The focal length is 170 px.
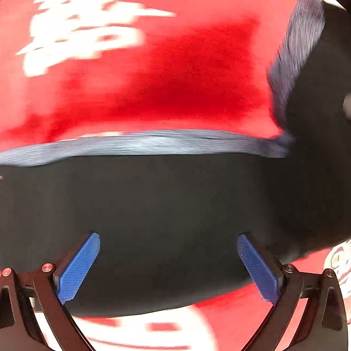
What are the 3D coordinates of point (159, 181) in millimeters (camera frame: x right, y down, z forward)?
(-17, 7, 179)

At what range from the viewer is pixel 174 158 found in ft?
0.63

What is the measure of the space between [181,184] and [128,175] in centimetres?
5.9

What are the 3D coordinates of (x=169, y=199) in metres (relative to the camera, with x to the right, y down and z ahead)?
(-0.006, 0.025, 0.169)

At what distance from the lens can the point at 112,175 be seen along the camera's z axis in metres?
0.18

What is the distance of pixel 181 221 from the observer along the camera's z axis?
0.16 m

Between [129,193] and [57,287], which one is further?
[129,193]

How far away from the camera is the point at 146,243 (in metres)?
0.14

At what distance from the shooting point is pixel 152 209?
6.39 inches

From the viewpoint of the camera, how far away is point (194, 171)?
186mm

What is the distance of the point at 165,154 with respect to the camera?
0.20 m

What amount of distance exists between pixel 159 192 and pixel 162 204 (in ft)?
0.04

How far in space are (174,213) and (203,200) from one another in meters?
0.03

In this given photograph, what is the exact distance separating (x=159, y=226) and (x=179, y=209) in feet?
0.09

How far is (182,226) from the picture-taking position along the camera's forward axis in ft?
0.51
